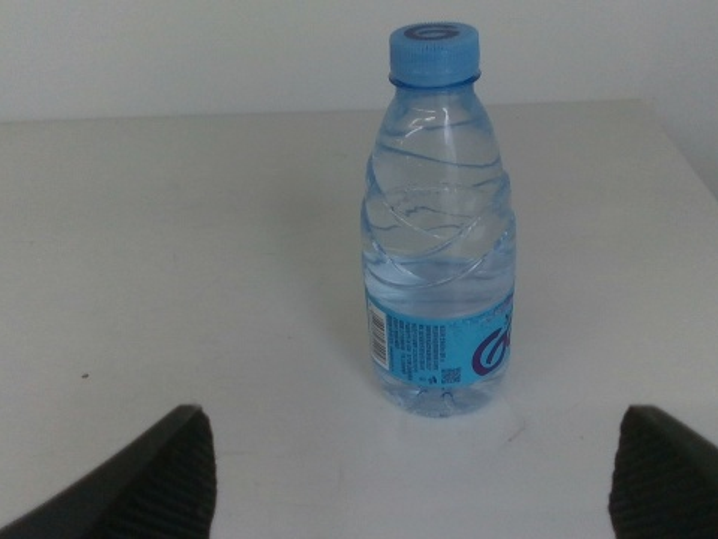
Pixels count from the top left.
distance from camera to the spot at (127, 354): 356mm
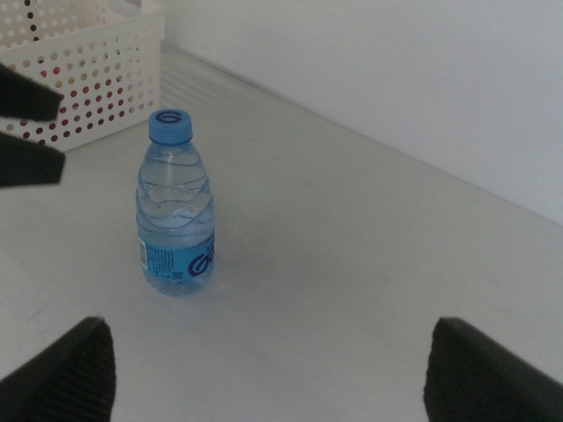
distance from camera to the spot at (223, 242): 522mm
